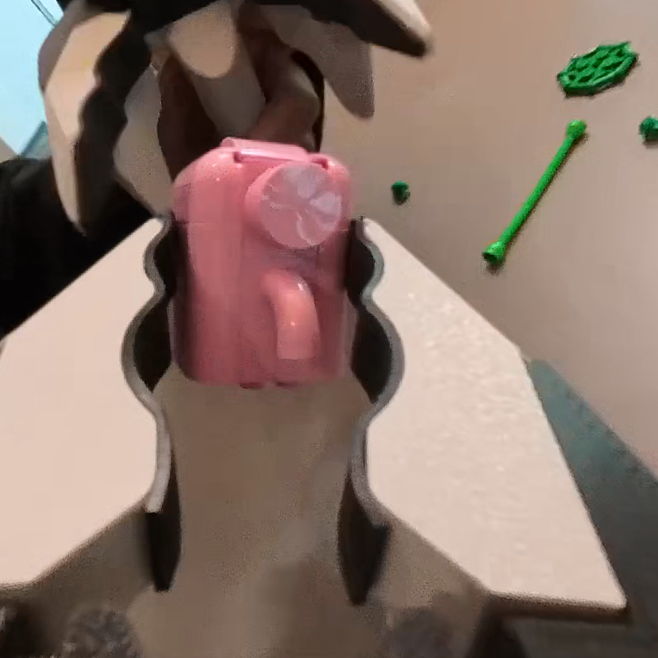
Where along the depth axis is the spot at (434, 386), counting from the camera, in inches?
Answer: ~3.6 inches.
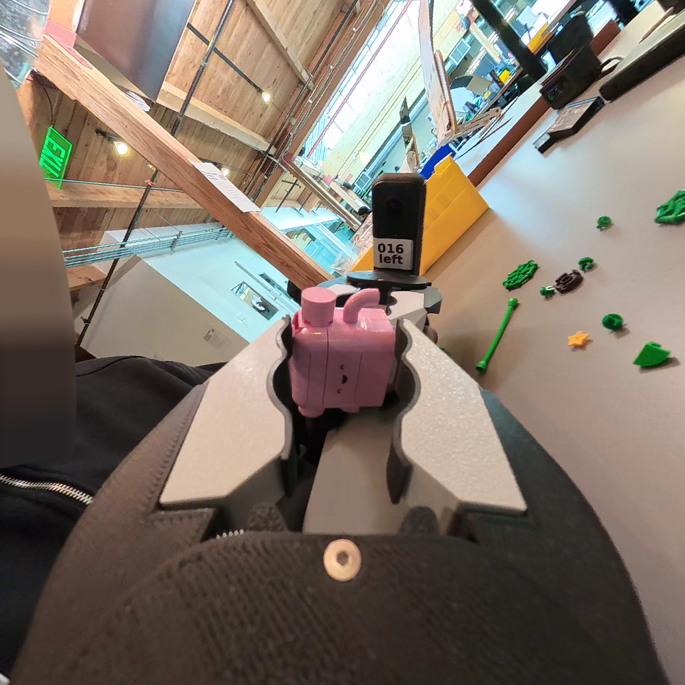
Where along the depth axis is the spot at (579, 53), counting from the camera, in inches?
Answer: ~18.9 inches.
